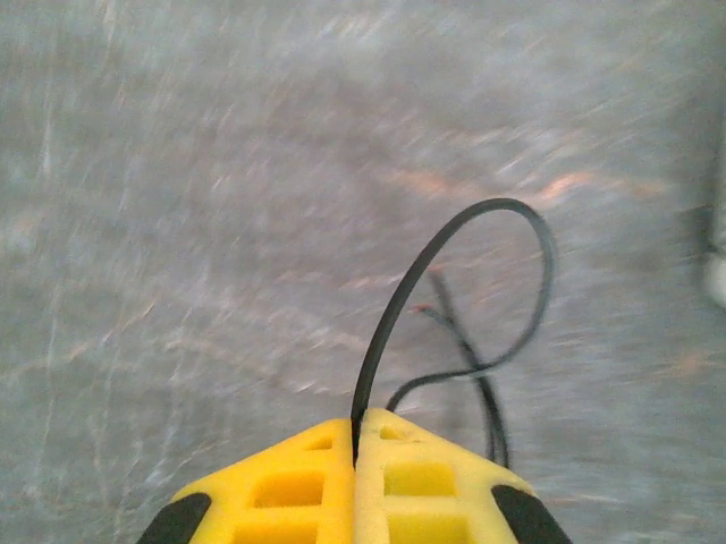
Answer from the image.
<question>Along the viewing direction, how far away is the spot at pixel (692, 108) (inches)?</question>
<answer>Maybe 11.5 inches.</answer>
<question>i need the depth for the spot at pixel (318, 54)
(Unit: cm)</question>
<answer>About 21.3 centimeters.</answer>
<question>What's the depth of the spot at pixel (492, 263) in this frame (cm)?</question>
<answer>20.9 centimeters, roughly.</answer>
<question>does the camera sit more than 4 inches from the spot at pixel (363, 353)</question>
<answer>yes</answer>
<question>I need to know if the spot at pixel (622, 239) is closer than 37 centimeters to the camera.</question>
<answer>yes</answer>
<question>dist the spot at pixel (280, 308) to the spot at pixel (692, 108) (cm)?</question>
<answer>Approximately 30.5 centimeters.</answer>
